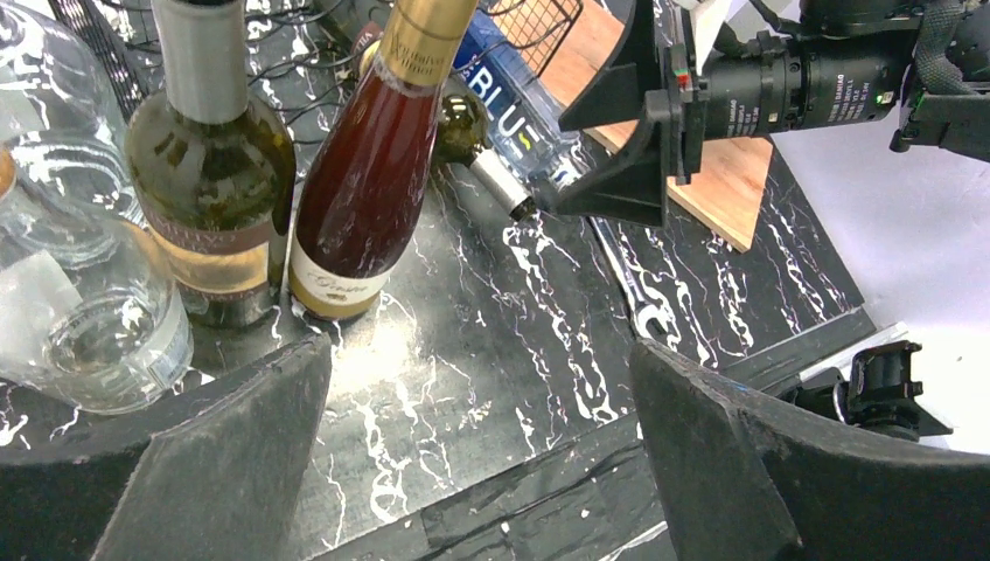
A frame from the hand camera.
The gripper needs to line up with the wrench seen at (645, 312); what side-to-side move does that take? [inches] Right: 7 inches
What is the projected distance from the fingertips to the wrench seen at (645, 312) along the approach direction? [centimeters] 25 centimeters
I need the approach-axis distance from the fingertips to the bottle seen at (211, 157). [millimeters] 97 millimeters
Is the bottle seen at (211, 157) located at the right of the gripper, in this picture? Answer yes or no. No
